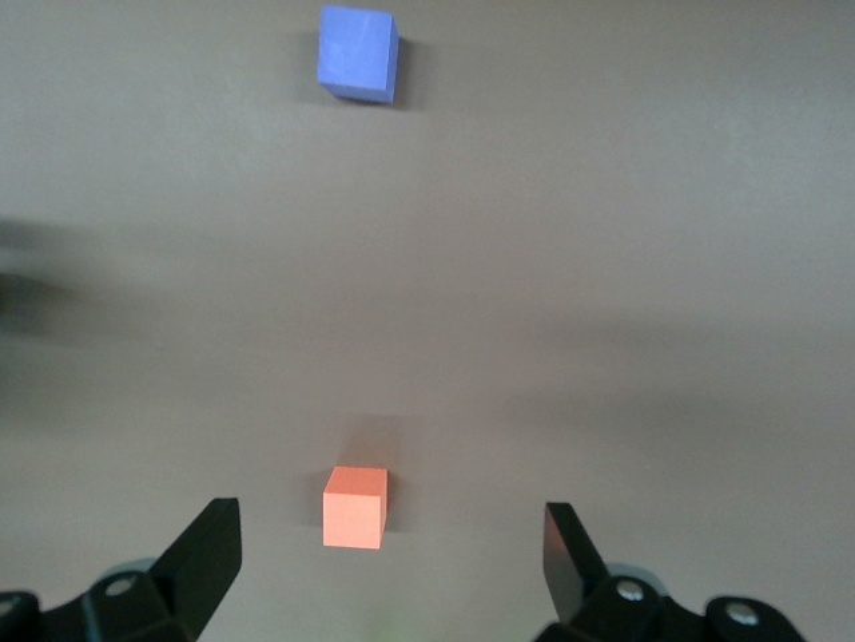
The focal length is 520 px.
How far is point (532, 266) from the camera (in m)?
0.530
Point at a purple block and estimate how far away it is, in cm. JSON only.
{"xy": [360, 52], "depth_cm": 43.3}
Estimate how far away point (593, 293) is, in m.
0.534
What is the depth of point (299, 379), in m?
0.565
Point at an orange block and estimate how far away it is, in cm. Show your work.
Location: (357, 507)
Edge pixels: (353, 547), (356, 467)
Size in the image = √((356 − 353)² + (547 − 467)²) = 80 px
True size ≈ 8.3 cm
Distance = focal length × true size ÷ size in the image = 520 × 8.3 ÷ 80 = 54.0 cm
